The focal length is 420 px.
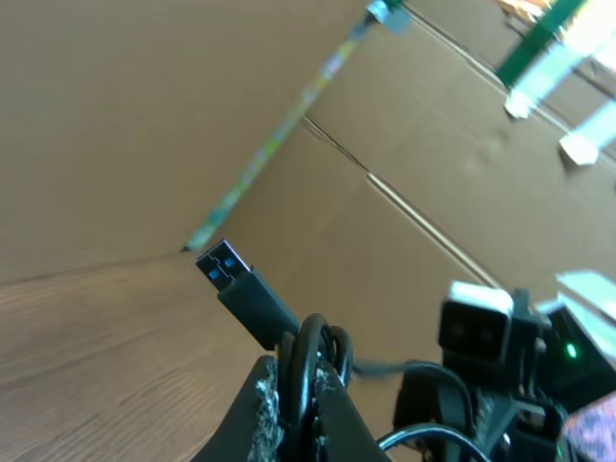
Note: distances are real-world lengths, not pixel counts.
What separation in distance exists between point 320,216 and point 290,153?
0.167 meters

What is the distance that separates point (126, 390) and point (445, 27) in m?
0.887

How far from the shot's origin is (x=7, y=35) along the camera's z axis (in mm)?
404

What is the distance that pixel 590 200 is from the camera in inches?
30.39

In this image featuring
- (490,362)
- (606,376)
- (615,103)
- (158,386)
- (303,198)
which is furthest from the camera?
(303,198)

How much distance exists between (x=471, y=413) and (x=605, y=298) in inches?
27.17

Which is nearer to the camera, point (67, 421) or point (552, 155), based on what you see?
point (67, 421)

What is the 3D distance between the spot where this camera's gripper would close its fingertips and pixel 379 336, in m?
0.883

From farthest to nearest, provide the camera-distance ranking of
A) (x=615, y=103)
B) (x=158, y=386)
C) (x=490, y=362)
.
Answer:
(x=615, y=103) > (x=158, y=386) > (x=490, y=362)

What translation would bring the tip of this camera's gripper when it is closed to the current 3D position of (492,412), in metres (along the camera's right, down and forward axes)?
(0.114, 0.076, 0.157)

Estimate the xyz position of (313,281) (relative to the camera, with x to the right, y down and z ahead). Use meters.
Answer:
(0.013, 0.120, 0.991)

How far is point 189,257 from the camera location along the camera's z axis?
104.3 centimetres

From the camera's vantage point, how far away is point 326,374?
0.083m

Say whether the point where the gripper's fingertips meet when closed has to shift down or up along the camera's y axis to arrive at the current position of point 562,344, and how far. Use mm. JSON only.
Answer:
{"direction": "down", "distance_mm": 52}

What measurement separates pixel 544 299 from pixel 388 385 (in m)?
0.374

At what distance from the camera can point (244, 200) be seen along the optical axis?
3.456ft

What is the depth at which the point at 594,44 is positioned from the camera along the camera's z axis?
752 millimetres

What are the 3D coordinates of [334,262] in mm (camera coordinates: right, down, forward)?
(60, 73, 969)

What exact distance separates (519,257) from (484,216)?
0.340ft

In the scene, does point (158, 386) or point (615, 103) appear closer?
point (158, 386)

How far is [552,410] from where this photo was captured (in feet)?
0.864

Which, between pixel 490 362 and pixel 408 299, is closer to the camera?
pixel 490 362

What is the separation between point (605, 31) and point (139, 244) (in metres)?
0.970

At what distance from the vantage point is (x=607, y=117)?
2.474 feet

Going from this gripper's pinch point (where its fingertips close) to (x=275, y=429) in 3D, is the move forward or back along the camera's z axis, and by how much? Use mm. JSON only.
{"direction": "back", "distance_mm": 29}

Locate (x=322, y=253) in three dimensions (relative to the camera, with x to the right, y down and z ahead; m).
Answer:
(0.034, 0.052, 0.979)

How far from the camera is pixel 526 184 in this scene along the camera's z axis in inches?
31.87
